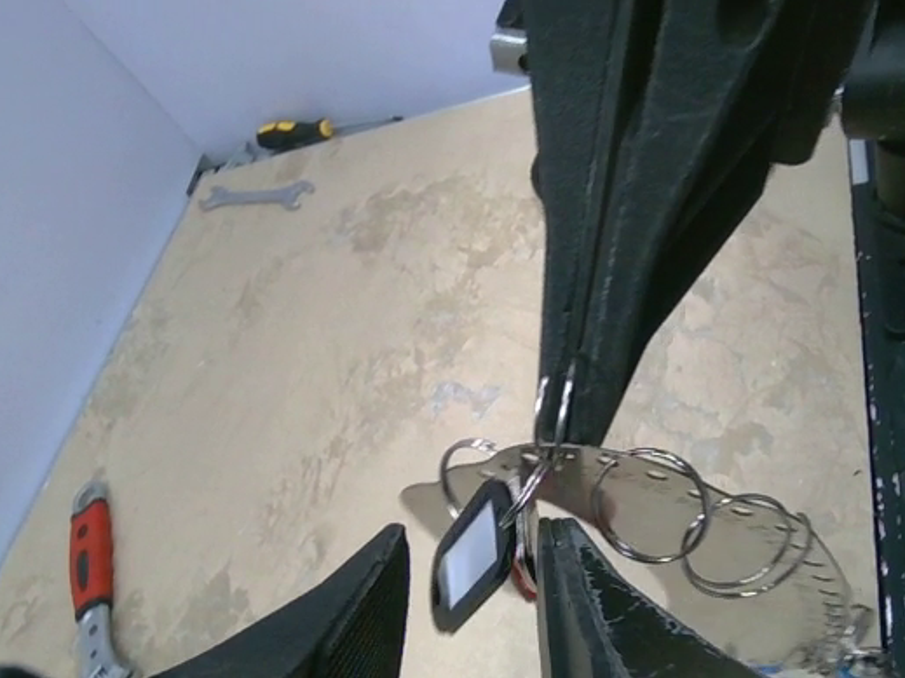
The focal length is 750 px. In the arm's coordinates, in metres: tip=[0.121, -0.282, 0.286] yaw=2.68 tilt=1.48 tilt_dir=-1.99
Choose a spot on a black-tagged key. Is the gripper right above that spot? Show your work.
Black-tagged key: pixel (476, 546)
Spot straight below the gripper: (482, 532)
Gap right in the picture ≈ 0.001 m
Gap up in the picture ≈ -0.004 m
Picture right, in the arm's axes = (cos(yaw), sin(yaw)) = (cos(2.68), sin(2.68)) = (-0.895, 0.445)
Picture up, in the arm's axes = (-sin(yaw), cos(yaw)) = (-0.445, -0.895)
Move = gap right · picture right + gap up · picture up = 0.001 · (-0.895, 0.445) + (-0.004) · (-0.445, -0.895) = (0.001, 0.004) m
Goal = tip + move = (0.121, -0.282) + (0.001, 0.004) = (0.122, -0.278) m
Length of the move = √(0.001² + 0.004²) = 0.004 m
Lined up (within 0.02 m)? 0.004 < 0.02, so yes
